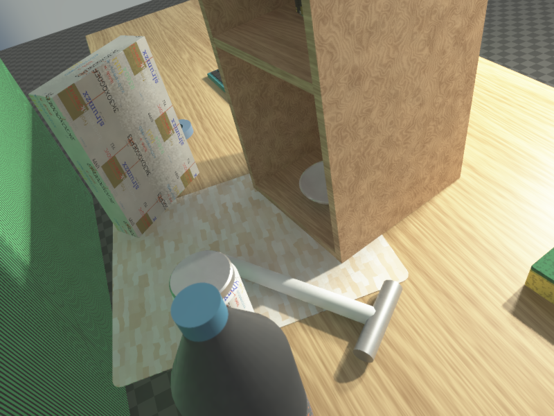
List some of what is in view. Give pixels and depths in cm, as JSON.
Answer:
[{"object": "box", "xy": [120, 132], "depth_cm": 66.4}, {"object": "hammer", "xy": [334, 303], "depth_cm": 55.3}]

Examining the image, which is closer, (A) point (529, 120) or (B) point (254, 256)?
(B) point (254, 256)

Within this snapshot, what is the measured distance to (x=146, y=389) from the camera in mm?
1301

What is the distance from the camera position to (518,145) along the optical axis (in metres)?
0.743

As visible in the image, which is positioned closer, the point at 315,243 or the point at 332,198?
the point at 332,198

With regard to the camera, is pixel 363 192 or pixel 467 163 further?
pixel 467 163

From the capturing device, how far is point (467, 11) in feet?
1.645

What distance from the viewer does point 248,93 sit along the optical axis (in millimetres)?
665

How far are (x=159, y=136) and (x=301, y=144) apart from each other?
0.854ft

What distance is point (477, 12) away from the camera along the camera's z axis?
51.4 centimetres

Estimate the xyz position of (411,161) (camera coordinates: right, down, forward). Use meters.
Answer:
(0.193, -0.067, 0.596)

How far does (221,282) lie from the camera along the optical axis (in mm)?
462

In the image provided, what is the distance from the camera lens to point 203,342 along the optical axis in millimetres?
241

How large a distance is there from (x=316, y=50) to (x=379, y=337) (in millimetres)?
340

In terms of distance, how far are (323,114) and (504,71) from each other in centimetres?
68.6

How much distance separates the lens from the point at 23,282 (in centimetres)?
96.6

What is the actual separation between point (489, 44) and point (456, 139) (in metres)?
2.228

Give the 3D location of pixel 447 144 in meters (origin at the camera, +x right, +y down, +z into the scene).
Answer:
(0.258, -0.096, 0.630)
